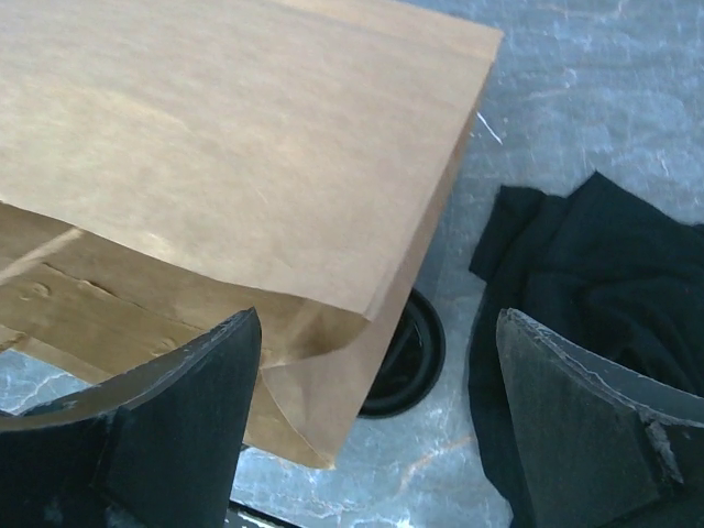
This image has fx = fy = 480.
From the camera, how far is the point at (534, 477)? (in centimetres) Leave out the unit.
11.1
How far from the point at (534, 477) is the point at (480, 359)? (in centimetres) Leave out the unit.
27.7
Looking at this photo, what's the depth of the point at (499, 201)? (in centimetres) Leave out the unit.
41.4
Estimate the camera's range to the point at (688, 135). (in centimetres) Leave out the unit.
41.4
Find the depth of the point at (683, 67). (in centimetres) Leave out the unit.
42.7
